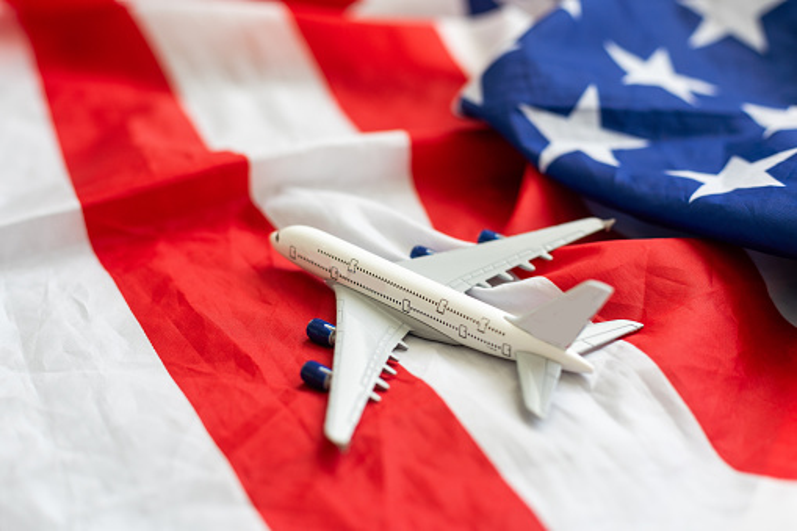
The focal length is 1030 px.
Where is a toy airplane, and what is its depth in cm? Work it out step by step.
Position in the image: (447, 312)
Endpoints: (312, 321), (641, 325)
Size in pixels = √((641 − 312)² + (325 − 321)²) = 329 px
Physical size ≈ 13.4 cm
Distance = focal length × physical size / size in pixels = 1030 × 13.4 / 329 = 42.0 cm
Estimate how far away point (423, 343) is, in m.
0.423
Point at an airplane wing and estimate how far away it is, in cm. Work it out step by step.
Position in the image: (500, 254)
Endpoints: (401, 265), (609, 224)
Size in pixels = √((609 − 401)² + (265 − 224)²) = 212 px
Physical size ≈ 9.2 cm
Distance = focal length × physical size / size in pixels = 1030 × 9.2 / 212 = 44.7 cm
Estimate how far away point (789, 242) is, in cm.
42.5
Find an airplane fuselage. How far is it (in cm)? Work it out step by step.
Position in the image: (414, 295)
Endpoints: (273, 235), (586, 370)
Size in pixels = √((586 − 273)² + (370 − 235)²) = 341 px
Physical size ≈ 14.0 cm
Distance = focal length × physical size / size in pixels = 1030 × 14.0 / 341 = 42.3 cm
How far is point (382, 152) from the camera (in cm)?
52.2
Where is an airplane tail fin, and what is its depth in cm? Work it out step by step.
Position in the image: (566, 314)
Endpoints: (530, 332), (613, 288)
Size in pixels = √((613 − 530)² + (332 − 288)²) = 94 px
Physical size ≈ 3.6 cm
Distance = focal length × physical size / size in pixels = 1030 × 3.6 / 94 = 39.4 cm
